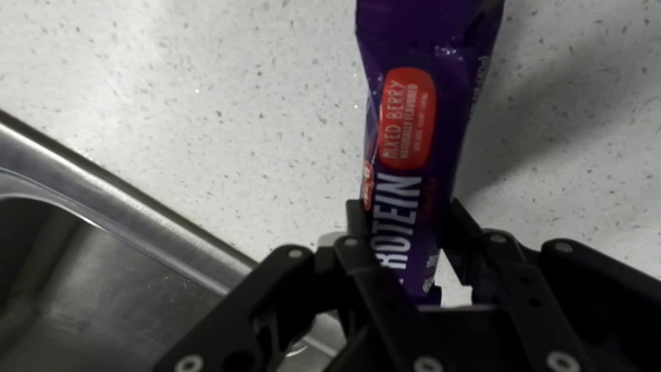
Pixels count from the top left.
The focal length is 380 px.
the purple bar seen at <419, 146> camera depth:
12.9 cm
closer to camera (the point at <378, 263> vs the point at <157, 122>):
the point at <378, 263>
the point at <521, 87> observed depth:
17.1 cm
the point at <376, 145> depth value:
13.2 cm
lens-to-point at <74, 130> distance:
20.2 cm
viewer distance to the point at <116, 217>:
23.0 cm
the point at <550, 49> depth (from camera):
16.2 cm
